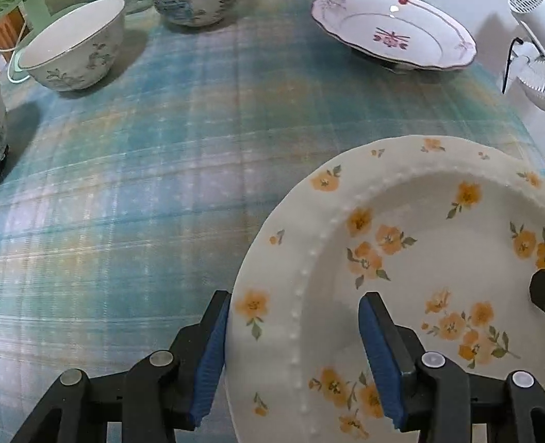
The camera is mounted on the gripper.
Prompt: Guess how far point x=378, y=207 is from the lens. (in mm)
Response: Depth: 135 millimetres.

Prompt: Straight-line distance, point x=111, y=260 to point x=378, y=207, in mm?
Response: They're about 166 millimetres apart.

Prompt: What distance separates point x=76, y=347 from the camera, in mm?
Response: About 163 millimetres from the camera.

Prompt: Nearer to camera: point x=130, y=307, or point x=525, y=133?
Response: Looks like point x=130, y=307.

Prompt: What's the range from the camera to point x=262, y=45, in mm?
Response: About 286 millimetres from the camera.

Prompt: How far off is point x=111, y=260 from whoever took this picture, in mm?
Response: About 189 millimetres.

